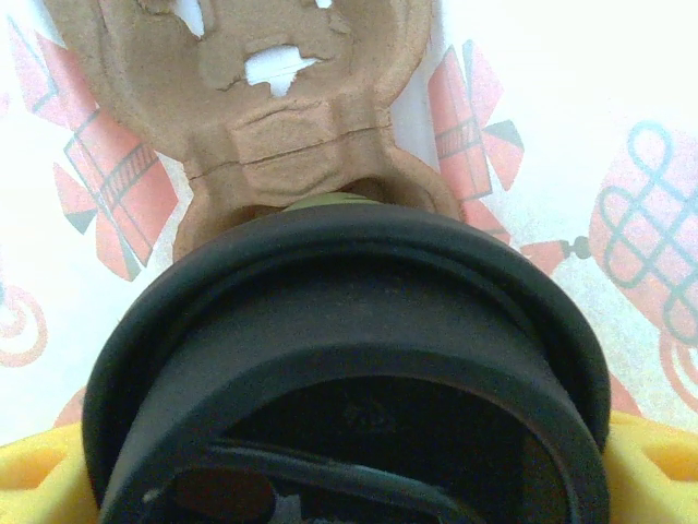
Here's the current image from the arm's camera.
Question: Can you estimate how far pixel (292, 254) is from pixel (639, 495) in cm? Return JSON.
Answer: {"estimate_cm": 5.8}

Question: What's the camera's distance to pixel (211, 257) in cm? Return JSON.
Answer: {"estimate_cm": 6.0}

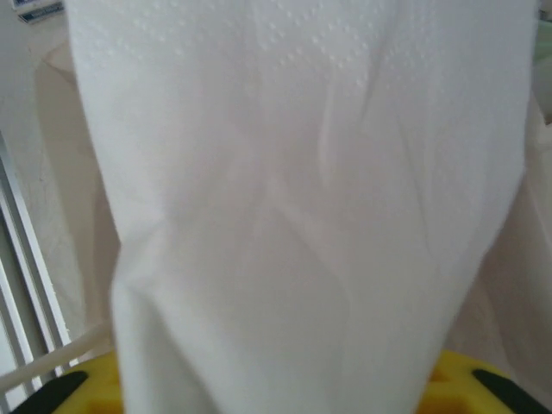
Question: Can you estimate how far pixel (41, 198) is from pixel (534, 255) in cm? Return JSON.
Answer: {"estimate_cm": 47.5}

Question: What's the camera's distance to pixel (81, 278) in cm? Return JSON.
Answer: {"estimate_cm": 34.3}

